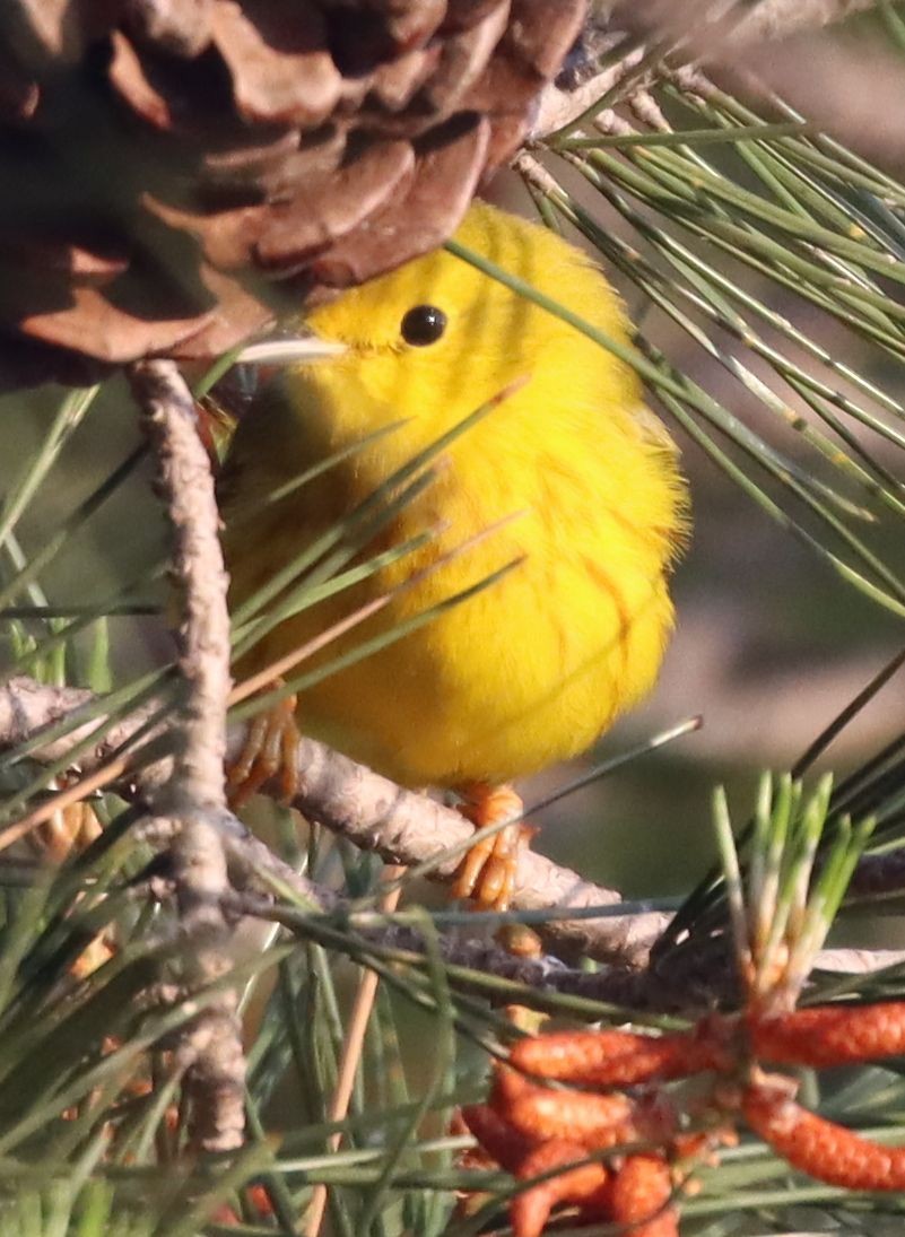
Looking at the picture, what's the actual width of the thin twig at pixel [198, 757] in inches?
0.2 inches wide.

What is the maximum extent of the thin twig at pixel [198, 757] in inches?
About 3.5 inches.

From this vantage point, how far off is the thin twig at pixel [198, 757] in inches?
Roughly 12.1 inches.

